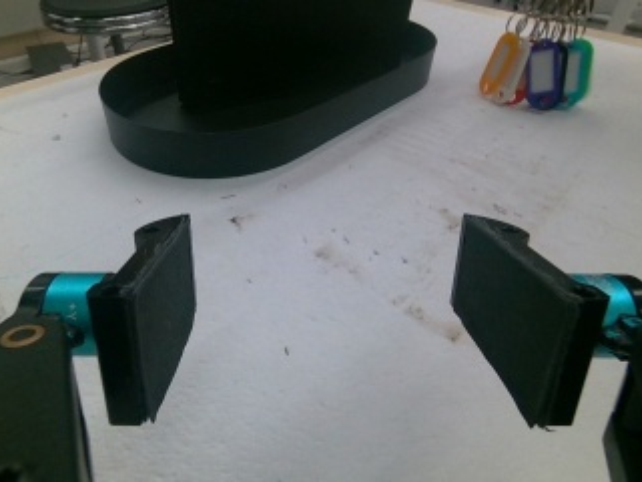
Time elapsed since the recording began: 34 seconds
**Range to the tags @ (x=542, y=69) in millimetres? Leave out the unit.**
335

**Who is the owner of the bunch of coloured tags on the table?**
The photo cannot tell.

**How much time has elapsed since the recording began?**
The elapsed time is 34 seconds.

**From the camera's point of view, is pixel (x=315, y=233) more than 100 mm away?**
yes

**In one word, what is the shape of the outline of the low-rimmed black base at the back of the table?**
Oval

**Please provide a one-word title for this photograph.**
Gripper

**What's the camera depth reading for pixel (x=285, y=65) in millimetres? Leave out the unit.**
325

